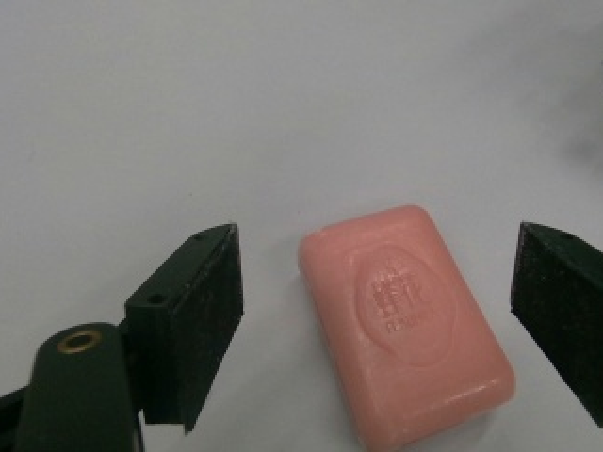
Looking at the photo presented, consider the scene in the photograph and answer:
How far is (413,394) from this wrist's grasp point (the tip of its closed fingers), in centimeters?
4.6

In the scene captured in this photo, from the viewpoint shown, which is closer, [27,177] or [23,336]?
[23,336]

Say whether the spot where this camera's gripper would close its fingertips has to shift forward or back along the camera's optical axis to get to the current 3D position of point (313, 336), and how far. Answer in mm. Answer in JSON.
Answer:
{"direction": "forward", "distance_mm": 45}

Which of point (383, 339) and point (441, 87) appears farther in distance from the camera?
point (441, 87)

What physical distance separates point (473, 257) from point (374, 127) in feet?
0.281

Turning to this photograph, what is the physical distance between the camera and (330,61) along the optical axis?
0.241 meters

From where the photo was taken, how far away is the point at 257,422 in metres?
0.143

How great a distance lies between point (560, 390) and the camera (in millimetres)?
144

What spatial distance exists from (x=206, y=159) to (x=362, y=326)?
11.8 centimetres

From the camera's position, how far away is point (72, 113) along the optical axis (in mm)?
221

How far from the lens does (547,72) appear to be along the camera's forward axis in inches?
9.28

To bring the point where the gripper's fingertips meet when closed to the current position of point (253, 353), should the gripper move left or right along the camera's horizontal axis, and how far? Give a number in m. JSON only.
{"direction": "left", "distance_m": 0.037}

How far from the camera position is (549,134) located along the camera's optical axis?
0.210 meters

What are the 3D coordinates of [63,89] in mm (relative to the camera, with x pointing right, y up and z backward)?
(-128, 74, -230)

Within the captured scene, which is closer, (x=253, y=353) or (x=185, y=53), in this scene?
(x=253, y=353)

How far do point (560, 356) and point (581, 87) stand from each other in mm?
216

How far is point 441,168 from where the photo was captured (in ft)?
0.652

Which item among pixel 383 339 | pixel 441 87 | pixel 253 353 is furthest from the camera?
pixel 441 87

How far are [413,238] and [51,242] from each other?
15.1cm

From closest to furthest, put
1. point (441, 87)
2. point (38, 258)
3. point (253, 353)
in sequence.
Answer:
point (253, 353), point (38, 258), point (441, 87)

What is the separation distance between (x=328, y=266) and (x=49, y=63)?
0.688ft

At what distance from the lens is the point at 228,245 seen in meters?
0.093

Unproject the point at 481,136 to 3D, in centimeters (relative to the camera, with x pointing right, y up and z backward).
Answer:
(9.6, 4.8, -20.9)

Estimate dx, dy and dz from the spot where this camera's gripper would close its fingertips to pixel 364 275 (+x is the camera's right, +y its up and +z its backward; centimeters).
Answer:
(0.3, -1.0, -2.7)

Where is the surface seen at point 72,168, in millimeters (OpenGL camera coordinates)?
(-108, 27, -202)

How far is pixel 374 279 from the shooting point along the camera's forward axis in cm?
13.8

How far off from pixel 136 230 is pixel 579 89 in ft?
0.833
